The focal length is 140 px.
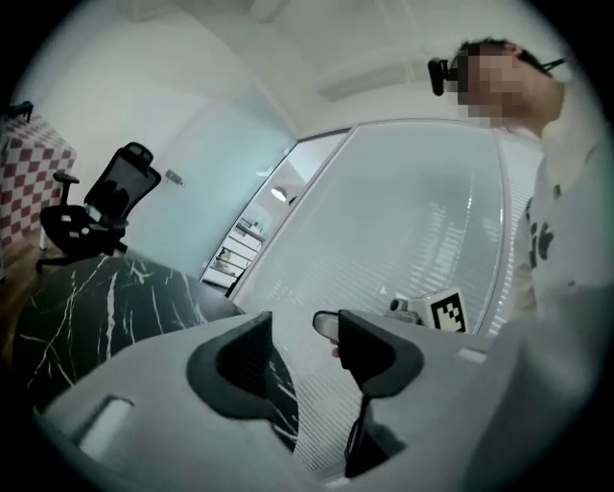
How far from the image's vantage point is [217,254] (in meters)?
1.66

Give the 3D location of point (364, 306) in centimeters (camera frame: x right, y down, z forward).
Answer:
(22.3, 24.5, 51.3)

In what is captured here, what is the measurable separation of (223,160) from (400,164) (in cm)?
168.3

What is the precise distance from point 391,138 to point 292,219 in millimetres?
954

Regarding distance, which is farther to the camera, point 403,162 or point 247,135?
point 247,135

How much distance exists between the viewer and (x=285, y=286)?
760mm

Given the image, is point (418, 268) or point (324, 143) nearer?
point (418, 268)

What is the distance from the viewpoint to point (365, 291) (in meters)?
0.54

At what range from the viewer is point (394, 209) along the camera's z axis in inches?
24.35

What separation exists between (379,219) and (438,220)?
265 millimetres

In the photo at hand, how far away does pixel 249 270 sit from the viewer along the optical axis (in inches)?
38.40

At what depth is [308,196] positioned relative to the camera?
3.340ft

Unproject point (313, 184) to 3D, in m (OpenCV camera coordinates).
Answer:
(0.052, -0.439, 1.054)

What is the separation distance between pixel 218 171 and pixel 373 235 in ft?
5.48

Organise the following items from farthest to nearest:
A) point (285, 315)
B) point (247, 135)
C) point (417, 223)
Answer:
point (247, 135) > point (285, 315) > point (417, 223)

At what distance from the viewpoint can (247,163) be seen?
1547 mm

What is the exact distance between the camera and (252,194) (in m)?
1.74
